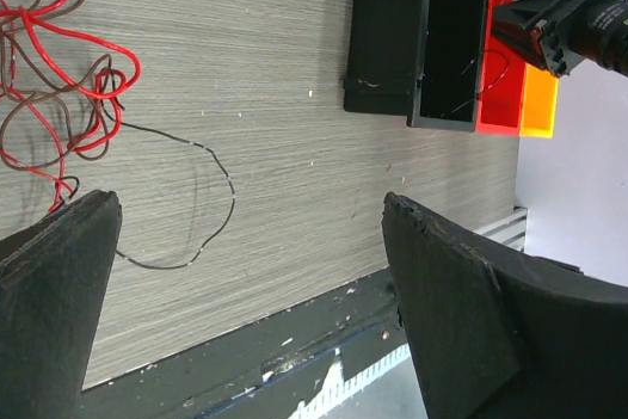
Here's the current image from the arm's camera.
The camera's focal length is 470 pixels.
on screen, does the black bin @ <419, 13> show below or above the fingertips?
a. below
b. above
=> b
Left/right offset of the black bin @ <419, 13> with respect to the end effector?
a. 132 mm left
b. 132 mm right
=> b
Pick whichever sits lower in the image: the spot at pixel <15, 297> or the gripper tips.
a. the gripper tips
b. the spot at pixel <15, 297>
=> b
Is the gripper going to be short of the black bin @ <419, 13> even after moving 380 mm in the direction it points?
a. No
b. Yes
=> a
